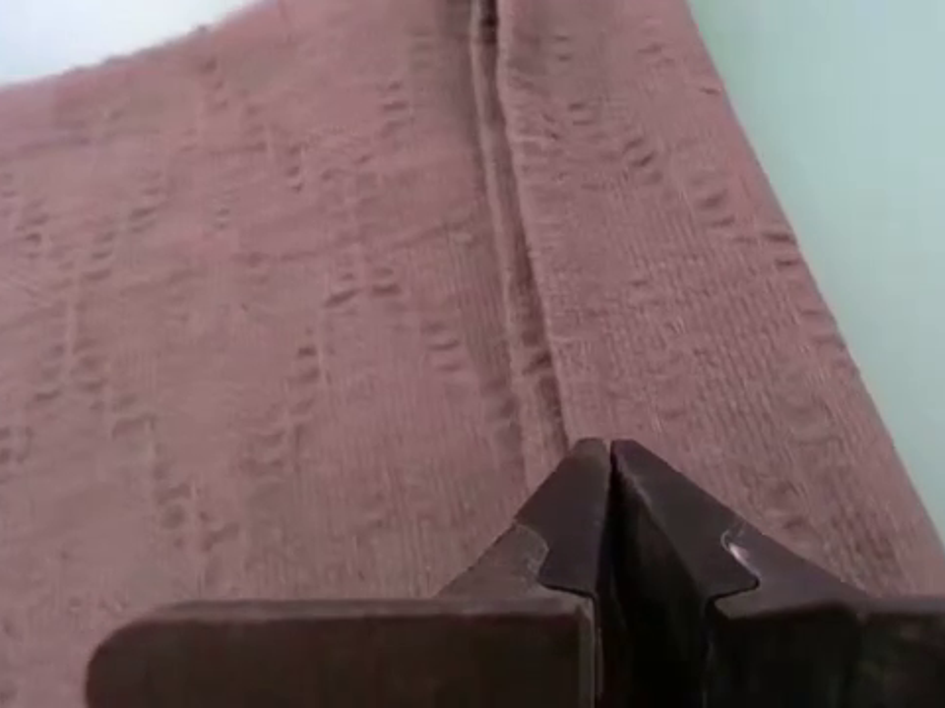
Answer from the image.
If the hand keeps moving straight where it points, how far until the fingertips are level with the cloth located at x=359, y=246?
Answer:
5.8 cm.
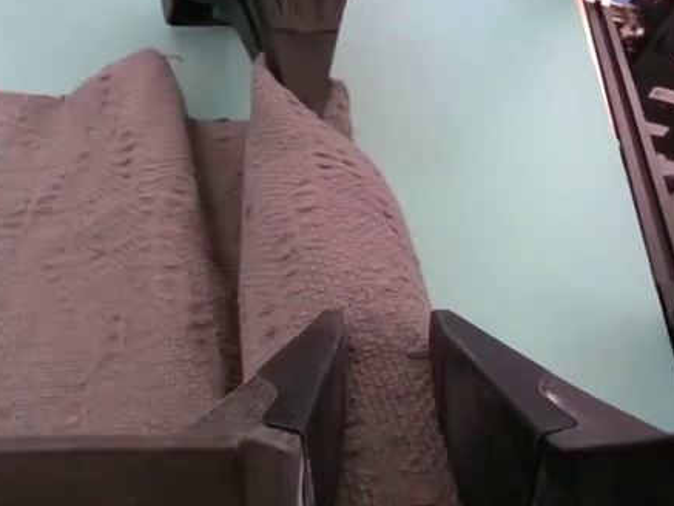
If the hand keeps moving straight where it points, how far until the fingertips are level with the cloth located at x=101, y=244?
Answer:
6.9 cm.
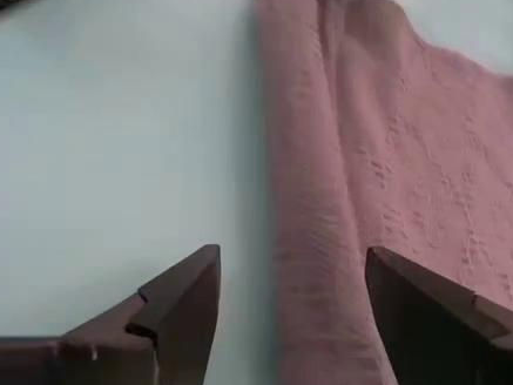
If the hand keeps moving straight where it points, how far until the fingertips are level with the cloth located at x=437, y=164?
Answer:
12.3 cm.
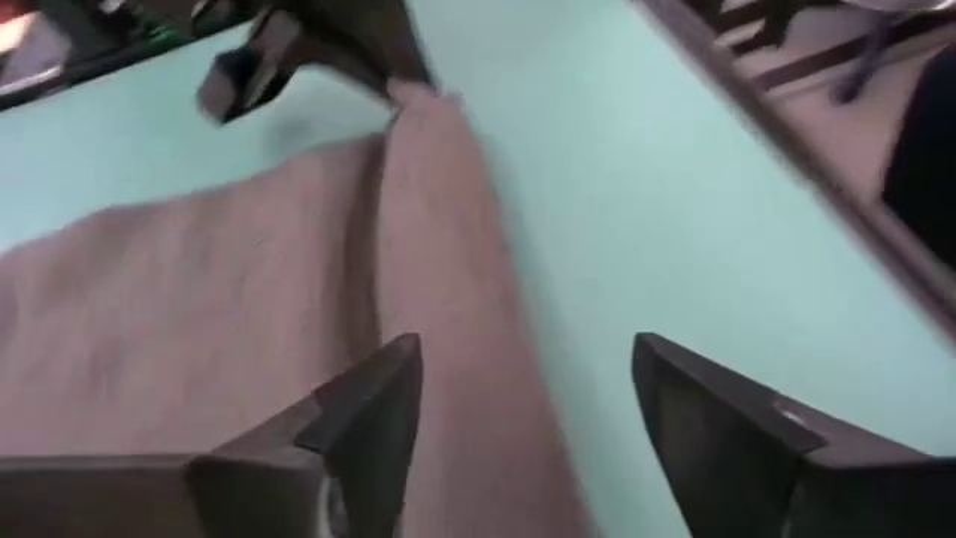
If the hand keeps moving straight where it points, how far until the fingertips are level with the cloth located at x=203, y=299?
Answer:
11.4 cm.
